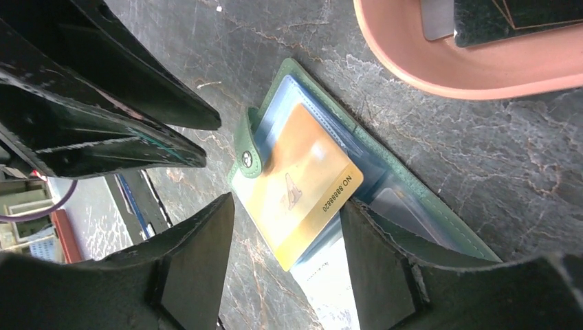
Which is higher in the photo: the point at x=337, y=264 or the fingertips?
In the photo, the fingertips appear higher than the point at x=337, y=264.
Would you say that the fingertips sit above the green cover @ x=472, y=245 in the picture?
Yes.
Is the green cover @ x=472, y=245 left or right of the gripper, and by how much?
The left-right offset of the green cover @ x=472, y=245 with respect to the end effector is 0.075 metres right.
